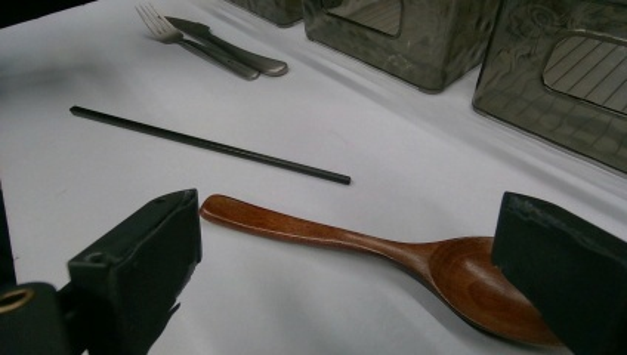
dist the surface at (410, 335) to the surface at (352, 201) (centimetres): 7
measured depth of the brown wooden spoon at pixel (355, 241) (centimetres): 15
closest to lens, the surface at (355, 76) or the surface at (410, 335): surface at (410, 335)
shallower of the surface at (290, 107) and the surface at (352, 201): surface at (352, 201)
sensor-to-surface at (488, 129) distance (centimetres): 19
